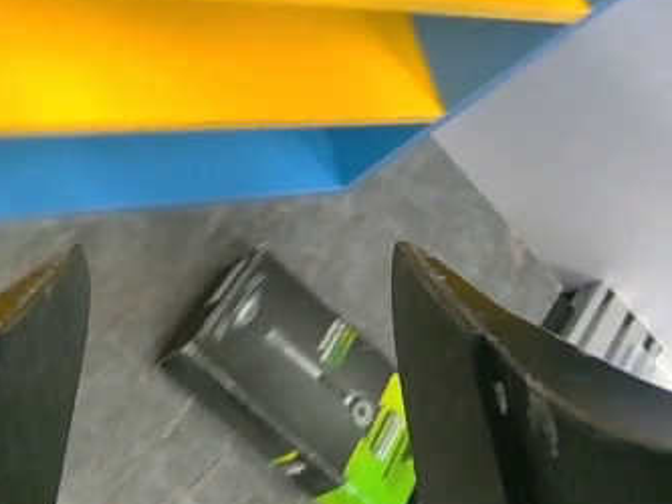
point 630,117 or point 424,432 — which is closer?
point 424,432

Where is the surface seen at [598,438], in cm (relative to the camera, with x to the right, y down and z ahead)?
(2.1, 1.5, 6.8)

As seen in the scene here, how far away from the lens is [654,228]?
0.753 meters

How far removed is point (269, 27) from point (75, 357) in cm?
40.5

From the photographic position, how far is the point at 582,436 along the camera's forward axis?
0.229 feet

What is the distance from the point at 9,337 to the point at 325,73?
43.8cm

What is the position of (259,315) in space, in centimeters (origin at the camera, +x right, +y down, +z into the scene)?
(-5.2, 4.2, 53.4)

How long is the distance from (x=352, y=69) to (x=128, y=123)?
0.566 feet

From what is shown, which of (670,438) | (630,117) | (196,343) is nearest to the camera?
(670,438)

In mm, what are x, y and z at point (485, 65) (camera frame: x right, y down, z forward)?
(99, -125, 531)

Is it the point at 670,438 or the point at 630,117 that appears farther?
the point at 630,117

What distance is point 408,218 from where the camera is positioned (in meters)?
0.710

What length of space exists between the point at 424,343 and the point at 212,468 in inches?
17.66

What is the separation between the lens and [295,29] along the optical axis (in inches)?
20.16

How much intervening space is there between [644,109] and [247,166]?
34.0 cm

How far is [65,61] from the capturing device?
1.349ft

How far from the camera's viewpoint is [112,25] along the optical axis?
43.5 centimetres

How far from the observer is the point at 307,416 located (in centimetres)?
53.0

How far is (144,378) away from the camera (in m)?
0.530

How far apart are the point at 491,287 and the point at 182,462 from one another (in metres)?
0.335

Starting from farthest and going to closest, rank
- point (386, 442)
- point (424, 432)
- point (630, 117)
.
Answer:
1. point (630, 117)
2. point (386, 442)
3. point (424, 432)

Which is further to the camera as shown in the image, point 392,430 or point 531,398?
point 392,430

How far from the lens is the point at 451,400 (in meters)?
0.106
